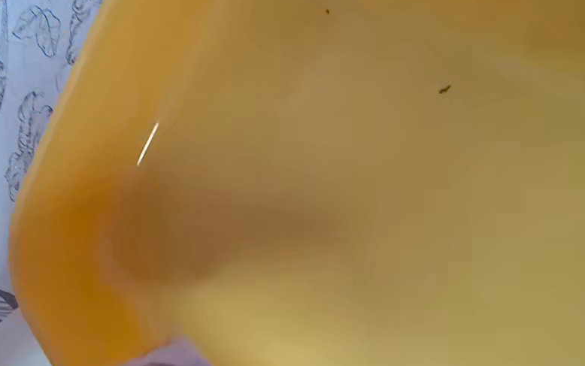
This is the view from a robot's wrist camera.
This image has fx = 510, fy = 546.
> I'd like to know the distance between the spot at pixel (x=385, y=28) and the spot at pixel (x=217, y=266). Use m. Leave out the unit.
0.141
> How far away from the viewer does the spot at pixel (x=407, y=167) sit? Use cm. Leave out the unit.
25.4
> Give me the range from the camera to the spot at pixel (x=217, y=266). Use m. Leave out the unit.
0.287
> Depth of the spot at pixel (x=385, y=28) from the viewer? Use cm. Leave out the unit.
26.3
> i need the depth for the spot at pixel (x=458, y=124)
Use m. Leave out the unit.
0.247
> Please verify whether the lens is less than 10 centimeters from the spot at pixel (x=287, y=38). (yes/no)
no
